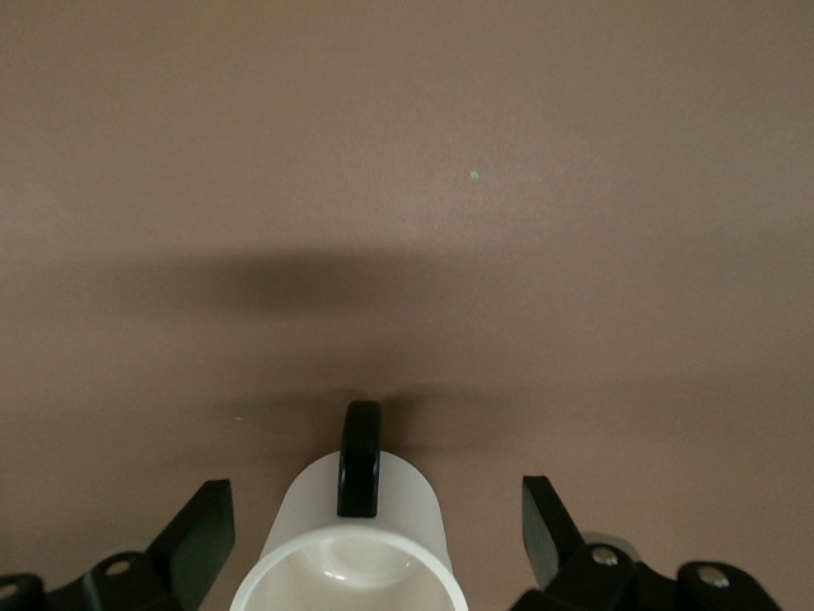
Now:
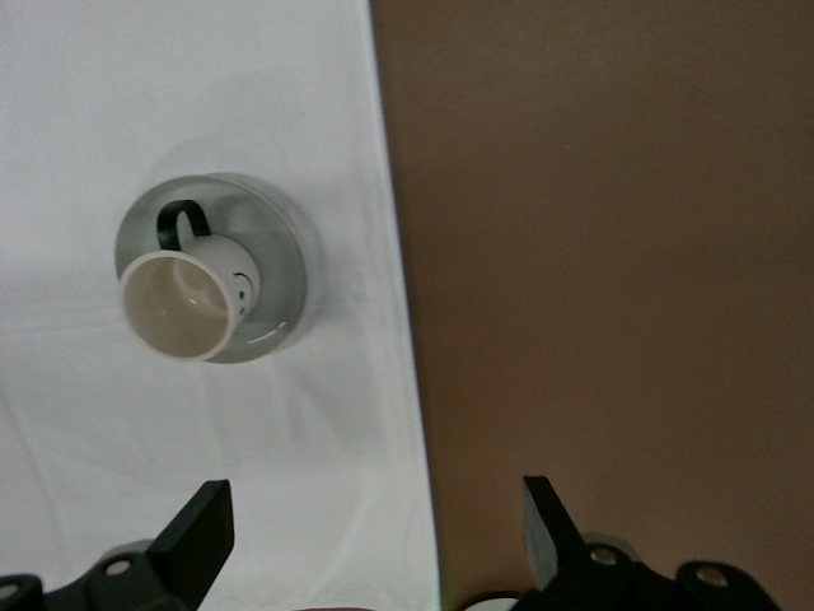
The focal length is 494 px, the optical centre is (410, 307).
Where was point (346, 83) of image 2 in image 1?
out of view
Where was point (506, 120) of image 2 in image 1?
[127, 375]
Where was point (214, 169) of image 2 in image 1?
out of view
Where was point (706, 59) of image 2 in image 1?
[432, 314]
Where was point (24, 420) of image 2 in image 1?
out of view
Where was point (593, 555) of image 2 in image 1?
on the gripper
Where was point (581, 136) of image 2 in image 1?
[248, 409]
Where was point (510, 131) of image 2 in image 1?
[134, 392]
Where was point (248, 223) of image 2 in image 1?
out of view
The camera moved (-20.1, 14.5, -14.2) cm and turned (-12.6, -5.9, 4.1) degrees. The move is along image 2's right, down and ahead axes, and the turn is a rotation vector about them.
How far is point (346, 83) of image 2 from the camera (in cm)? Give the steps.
Match in image 1: out of view, so can't triangulate
Estimated depth ≈ 41.0 cm
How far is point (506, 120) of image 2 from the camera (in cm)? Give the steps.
Match in image 1: (127, 375)
Lens distortion: small
Without the rotation = (127, 375) rotated by (12.6, 5.9, -4.1) degrees = (195, 282)
Disparity in x = 195 − 506 = -311 px
Pixels from centre = 195 − 410 = -215 px
Depth = (focal length × move right − pixels from centre × move ahead) / disparity = (494 × (-20.1) − (-215) × (-14.2)) / (-311) = (-9929.4 − 3053) / (-311) = -12982.4 / (-311) = 41.7 cm
